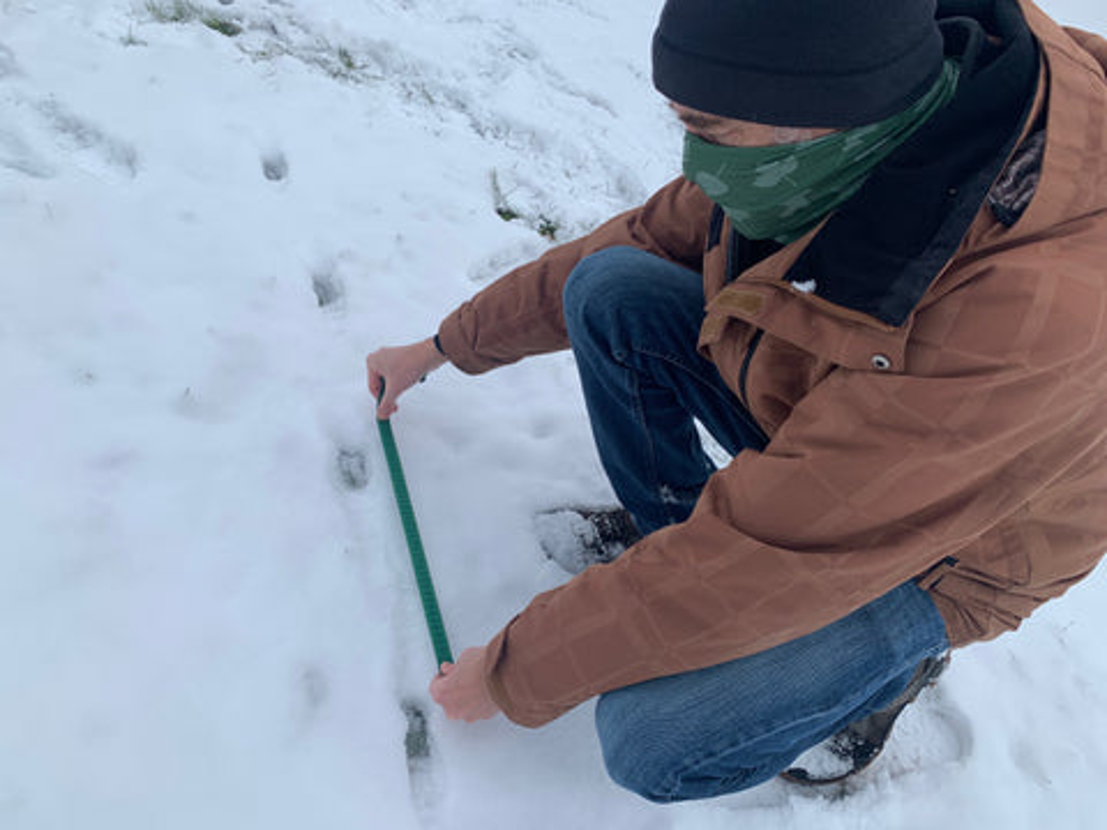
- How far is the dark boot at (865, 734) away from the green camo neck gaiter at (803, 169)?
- Looks like 79.6 cm.
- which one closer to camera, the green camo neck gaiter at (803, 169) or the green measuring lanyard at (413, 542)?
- The green camo neck gaiter, by the look of it.
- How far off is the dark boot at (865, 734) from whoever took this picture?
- Looks like 138.7 cm.
